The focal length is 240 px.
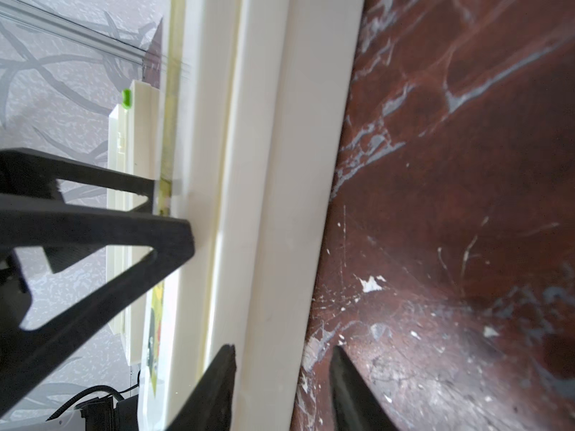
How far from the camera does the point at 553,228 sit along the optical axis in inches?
3.45

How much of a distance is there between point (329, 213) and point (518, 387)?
4.27 inches

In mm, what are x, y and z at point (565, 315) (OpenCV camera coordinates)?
(94, 32, 85)

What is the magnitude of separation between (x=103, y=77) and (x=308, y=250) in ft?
2.635

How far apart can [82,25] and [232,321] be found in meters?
0.825

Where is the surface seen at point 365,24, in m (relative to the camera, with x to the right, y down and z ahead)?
(0.045, -0.103, 0.143)

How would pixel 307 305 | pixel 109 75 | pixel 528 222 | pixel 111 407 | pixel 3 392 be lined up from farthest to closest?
pixel 109 75 > pixel 111 407 > pixel 307 305 > pixel 528 222 > pixel 3 392

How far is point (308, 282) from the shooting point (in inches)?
6.10

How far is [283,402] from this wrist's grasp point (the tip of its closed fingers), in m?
0.106

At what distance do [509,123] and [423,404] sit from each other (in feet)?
0.394

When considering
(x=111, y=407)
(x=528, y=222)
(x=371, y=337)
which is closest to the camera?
(x=528, y=222)

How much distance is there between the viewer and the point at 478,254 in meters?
0.103

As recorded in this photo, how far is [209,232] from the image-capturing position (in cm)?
11.1

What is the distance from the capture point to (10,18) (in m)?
0.523

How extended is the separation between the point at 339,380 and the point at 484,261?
75 mm

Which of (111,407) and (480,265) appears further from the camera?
(111,407)

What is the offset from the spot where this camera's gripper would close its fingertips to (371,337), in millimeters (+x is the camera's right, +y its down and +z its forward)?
(50, 13, 42)

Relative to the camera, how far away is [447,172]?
11.1 centimetres

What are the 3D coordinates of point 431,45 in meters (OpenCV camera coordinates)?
(0.068, -0.075, 0.117)

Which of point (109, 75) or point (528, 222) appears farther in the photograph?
point (109, 75)

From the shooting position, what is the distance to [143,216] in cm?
8.7

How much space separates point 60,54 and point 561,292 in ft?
3.010

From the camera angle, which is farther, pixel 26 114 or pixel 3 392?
pixel 26 114

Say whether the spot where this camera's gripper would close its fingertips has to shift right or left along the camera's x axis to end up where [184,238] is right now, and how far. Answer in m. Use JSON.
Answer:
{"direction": "left", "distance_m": 0.039}

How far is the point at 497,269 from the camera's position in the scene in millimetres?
98

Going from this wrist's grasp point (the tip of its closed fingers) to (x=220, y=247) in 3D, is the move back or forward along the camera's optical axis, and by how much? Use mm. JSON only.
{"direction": "forward", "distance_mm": 18}

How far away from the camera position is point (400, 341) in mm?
125
